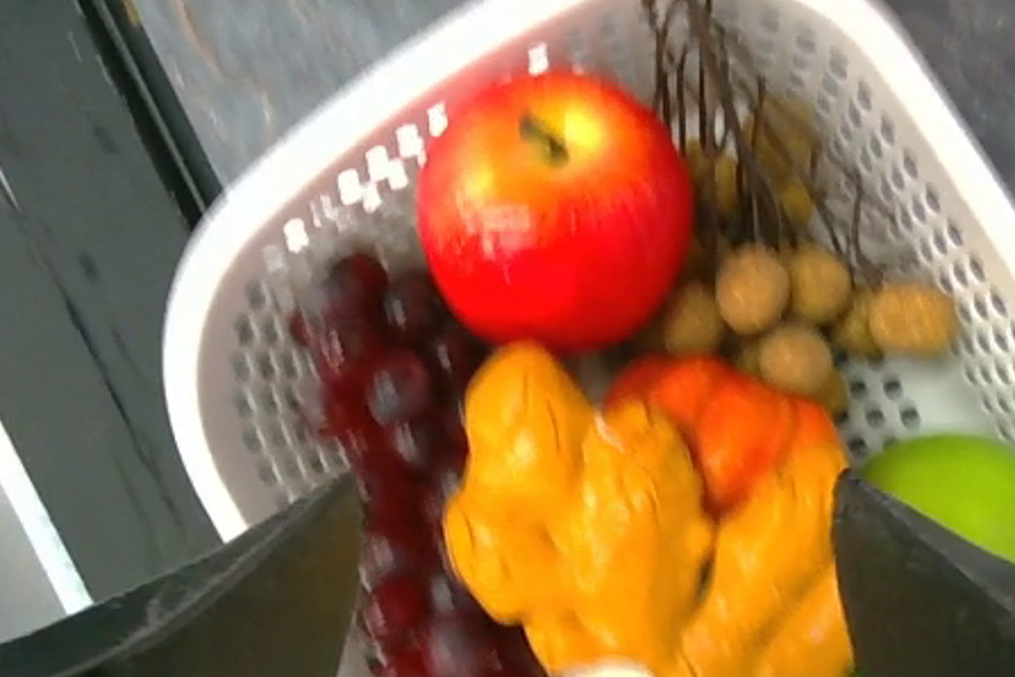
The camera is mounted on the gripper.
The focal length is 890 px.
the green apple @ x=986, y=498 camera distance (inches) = 10.1
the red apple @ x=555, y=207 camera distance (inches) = 9.1
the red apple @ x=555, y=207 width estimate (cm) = 7.7
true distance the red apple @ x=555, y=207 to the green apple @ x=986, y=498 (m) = 0.149
